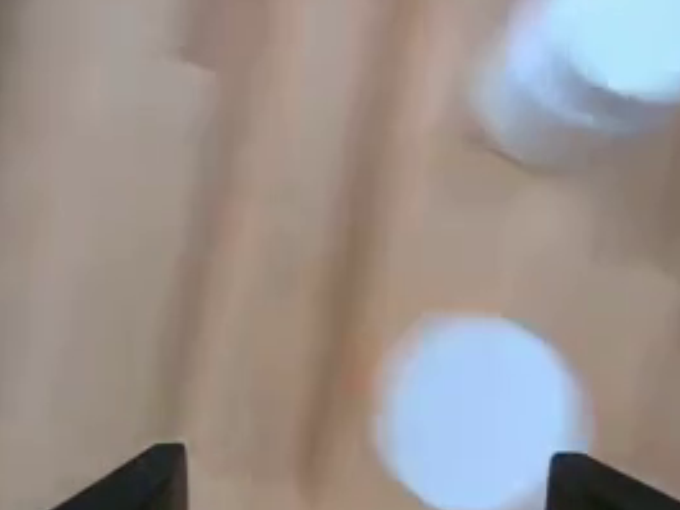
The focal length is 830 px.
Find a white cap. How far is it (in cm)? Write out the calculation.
Location: (481, 385)
Opposite edges: (419, 496), (538, 338)
Size in the image = √((538 − 419)² + (496 − 338)²) = 198 px
Real size ≈ 4.3 cm
Depth = focal length × real size ÷ size in the image = 830 × 4.3 ÷ 198 = 18.0 cm
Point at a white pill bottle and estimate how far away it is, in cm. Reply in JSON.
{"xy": [617, 47], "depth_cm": 17.3}
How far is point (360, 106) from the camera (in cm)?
24.1
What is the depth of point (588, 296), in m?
0.246
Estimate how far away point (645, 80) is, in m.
0.174
